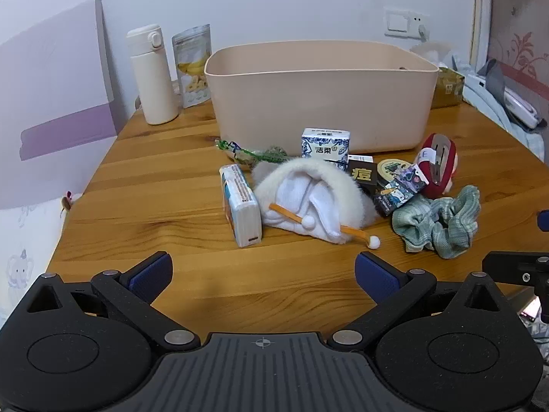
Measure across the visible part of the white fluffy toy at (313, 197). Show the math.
Actual span ≈ 6.8 cm
Edge pixels: (304, 234), (323, 160)
Span in pixels = √((323 − 304)² + (234 − 160)²) = 76 px
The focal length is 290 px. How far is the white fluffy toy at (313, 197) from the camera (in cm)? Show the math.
Depth = focal length × actual span / span in pixels = 290 × 6.8 / 76 = 25.9 cm
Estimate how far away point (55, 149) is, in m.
0.67
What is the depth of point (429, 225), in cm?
22.1
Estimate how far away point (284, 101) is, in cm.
29.6
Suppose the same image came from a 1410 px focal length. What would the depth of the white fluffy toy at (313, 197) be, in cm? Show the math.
Depth = focal length × actual span / span in pixels = 1410 × 6.8 / 76 = 126.2 cm
